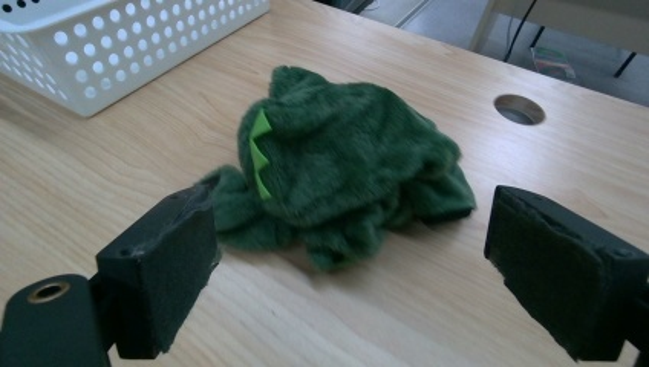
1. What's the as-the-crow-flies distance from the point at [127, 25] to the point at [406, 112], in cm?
24.0 cm
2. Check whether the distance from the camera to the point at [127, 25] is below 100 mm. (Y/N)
N
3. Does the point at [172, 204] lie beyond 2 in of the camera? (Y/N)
Y
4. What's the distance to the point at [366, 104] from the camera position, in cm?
19.1 cm
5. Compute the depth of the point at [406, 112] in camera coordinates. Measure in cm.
19.7 cm
